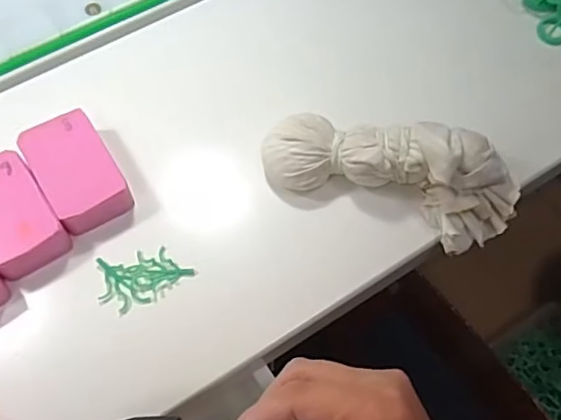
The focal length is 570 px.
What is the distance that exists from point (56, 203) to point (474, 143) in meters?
0.25

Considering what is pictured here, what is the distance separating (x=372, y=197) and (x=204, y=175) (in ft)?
0.37

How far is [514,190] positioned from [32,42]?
0.35 metres

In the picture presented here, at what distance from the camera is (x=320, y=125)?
0.37 meters

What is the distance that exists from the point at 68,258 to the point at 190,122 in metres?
0.12

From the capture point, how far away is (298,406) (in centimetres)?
24.6

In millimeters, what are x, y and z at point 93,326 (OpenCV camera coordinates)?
(-110, 70, 336)

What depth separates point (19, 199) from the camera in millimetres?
349

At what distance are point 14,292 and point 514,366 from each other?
467 millimetres

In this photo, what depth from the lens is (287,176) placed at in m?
0.37

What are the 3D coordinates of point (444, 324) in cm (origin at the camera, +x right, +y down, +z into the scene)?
(16.1, 11.4, 54.8)

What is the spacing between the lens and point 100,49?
42.7 centimetres

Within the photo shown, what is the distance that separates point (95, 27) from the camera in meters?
0.43

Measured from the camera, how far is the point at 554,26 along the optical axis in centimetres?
44.9

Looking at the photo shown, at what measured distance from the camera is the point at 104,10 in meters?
0.44

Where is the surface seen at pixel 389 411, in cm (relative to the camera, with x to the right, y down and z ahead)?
(4.7, 8.8, 23.9)

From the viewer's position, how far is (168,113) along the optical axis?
1.355ft

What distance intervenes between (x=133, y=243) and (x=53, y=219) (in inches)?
1.90
